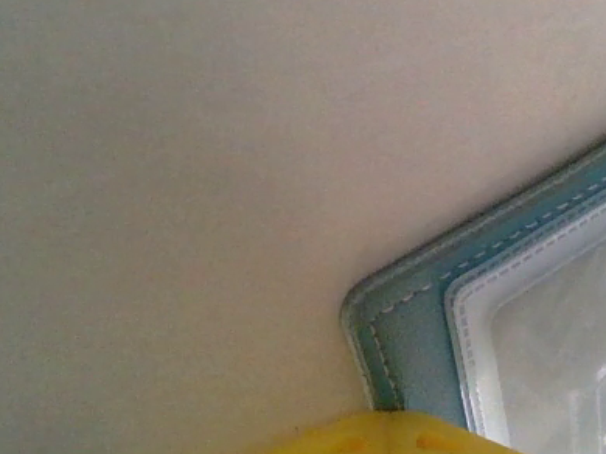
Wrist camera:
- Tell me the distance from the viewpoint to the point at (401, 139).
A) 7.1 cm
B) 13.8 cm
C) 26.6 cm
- A
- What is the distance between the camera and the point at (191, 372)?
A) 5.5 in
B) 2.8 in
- B
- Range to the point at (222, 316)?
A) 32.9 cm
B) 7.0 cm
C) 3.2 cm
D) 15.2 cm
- B
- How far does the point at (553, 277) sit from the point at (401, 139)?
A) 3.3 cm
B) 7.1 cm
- A
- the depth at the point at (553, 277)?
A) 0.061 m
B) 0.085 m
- B
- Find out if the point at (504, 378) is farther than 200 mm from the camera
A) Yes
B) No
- B
